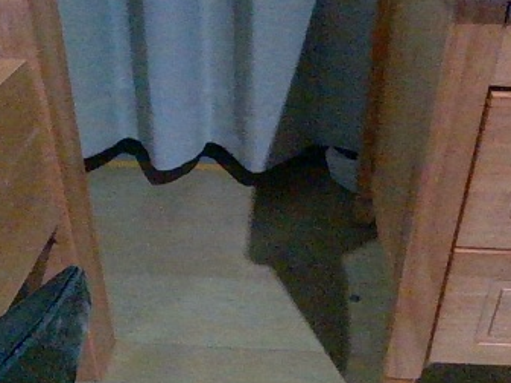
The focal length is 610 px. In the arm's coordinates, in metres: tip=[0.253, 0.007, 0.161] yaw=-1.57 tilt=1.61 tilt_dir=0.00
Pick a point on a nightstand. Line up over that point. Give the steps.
Nightstand: at (443, 174)
Spot straight below the gripper: below the picture
Gap right in the picture: about 0.126 m
Gap up in the picture: about 0.326 m
Picture right, in the arm's axes = (cos(yaw), sin(yaw)) = (cos(-1.57), sin(-1.57)) = (0.001, -1.000)
Picture up, in the arm's axes = (-sin(yaw), cos(yaw)) = (1.000, 0.001)
Move = gap right * picture right + gap up * picture up = 0.126 * (0.001, -1.000) + 0.326 * (1.000, 0.001) = (0.326, -0.126) m
Goal = tip + move = (0.253, 0.007) + (0.326, -0.126) = (0.579, -0.119) m
Length of the move = sqrt(0.326^2 + (-0.126)^2) = 0.350 m
Already lined up (within 0.02 m)? 0.350 >= 0.02, so no
